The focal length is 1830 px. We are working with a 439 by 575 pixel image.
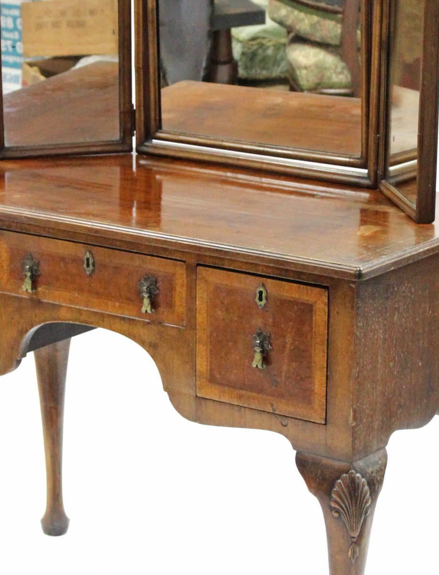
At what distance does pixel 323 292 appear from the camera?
11.1ft

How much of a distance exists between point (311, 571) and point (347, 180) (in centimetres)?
106

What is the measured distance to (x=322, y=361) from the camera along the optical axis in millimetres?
3418

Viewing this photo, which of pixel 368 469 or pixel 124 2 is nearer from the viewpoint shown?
pixel 368 469

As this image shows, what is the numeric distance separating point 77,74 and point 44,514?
1.18 m

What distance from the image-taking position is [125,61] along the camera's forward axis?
4.28m

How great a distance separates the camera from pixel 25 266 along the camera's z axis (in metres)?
3.82

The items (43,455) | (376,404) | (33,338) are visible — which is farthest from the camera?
(43,455)

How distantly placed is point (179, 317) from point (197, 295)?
0.24 ft

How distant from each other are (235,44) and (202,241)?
2.48ft

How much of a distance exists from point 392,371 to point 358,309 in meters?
0.20

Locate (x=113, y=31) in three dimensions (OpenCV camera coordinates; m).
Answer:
(-0.25, -0.60, 4.27)

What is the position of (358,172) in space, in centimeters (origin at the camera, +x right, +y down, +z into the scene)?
(30, -25, 396)

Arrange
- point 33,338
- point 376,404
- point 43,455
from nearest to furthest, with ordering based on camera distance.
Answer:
point 376,404 < point 33,338 < point 43,455

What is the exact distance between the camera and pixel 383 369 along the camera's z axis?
3.47 meters

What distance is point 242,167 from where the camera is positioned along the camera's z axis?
410cm

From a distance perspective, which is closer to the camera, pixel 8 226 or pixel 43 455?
pixel 8 226

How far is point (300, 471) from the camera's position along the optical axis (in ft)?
11.6

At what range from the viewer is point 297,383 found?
3.47m

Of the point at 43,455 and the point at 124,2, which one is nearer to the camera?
the point at 124,2

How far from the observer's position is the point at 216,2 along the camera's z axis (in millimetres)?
4110

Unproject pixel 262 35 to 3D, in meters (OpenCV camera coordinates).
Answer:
(0.10, -0.56, 4.05)

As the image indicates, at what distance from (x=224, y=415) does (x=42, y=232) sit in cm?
55
